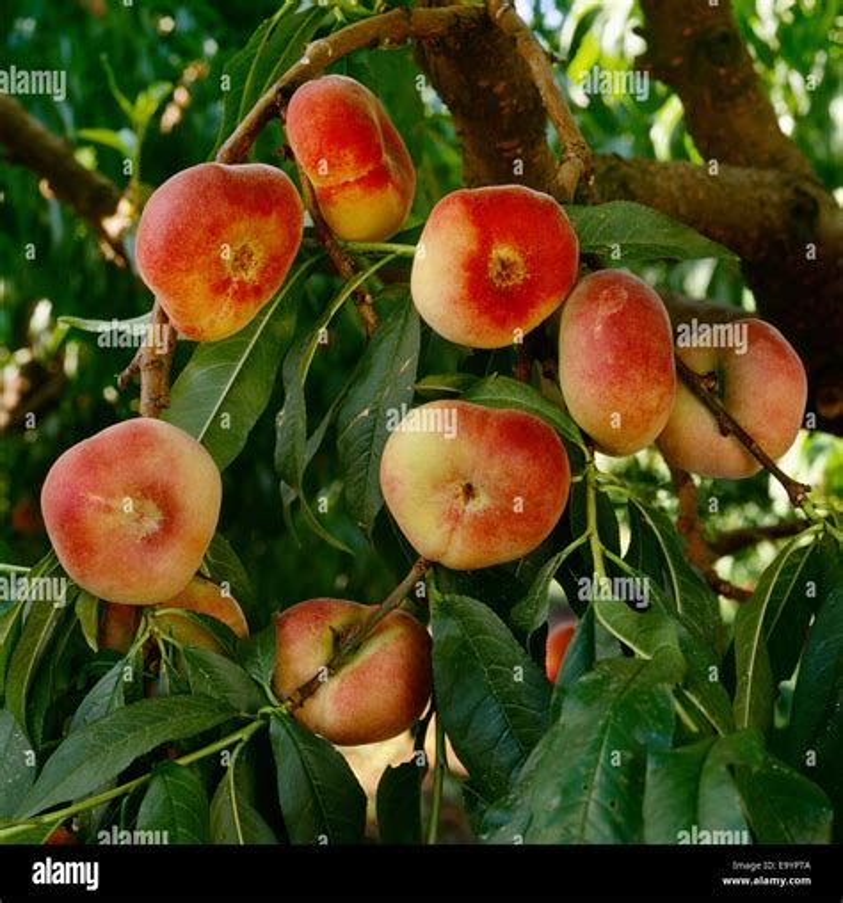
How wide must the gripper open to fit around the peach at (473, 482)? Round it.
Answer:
7 cm.
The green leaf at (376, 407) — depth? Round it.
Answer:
84 cm.
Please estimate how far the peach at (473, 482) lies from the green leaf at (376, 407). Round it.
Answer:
8 cm.
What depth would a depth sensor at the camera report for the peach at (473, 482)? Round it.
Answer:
77 cm.
